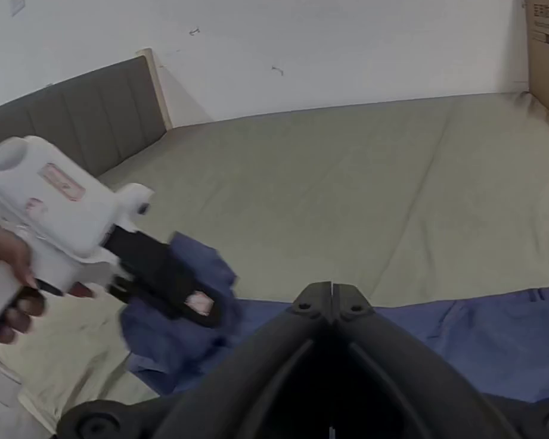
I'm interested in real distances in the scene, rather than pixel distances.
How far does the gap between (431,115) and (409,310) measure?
0.738 metres

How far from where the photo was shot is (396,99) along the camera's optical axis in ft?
3.685

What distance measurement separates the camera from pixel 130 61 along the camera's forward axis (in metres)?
1.253

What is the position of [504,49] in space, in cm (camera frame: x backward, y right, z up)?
(-86.7, 78.5, 55.6)

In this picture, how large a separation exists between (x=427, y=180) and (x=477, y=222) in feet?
0.527

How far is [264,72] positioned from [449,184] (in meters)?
0.923

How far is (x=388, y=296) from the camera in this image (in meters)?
0.404

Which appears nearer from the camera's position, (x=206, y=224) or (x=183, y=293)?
(x=183, y=293)

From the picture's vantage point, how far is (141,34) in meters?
1.329

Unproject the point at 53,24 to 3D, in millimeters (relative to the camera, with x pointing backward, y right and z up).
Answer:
(-1477, -1333, 1009)

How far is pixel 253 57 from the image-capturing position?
1218 mm

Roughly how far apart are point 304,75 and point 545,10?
873mm

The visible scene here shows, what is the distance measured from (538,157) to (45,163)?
0.792 metres

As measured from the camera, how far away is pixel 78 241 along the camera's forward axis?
230 millimetres

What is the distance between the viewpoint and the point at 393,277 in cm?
42.7

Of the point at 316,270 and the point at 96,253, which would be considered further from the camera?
the point at 316,270

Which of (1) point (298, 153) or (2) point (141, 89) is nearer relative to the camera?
(1) point (298, 153)

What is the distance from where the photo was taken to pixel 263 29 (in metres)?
1.138

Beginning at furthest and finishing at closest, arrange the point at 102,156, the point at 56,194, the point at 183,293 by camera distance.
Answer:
the point at 102,156
the point at 183,293
the point at 56,194

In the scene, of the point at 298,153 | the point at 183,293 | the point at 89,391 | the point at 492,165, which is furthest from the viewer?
the point at 298,153

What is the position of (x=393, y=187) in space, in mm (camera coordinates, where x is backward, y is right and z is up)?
(-607, 222, 55)

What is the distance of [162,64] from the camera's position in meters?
1.380

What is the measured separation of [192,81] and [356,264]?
1214 mm
